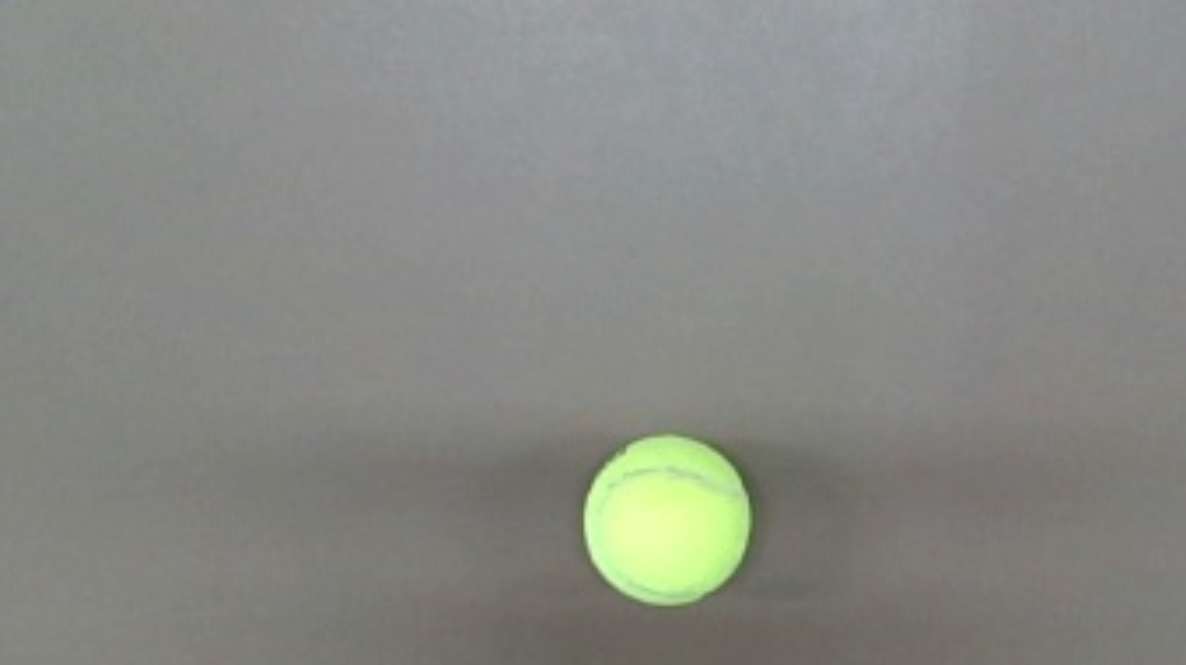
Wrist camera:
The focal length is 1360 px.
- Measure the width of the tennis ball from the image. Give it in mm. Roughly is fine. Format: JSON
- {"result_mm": 61}
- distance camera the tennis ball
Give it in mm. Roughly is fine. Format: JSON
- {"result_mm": 494}
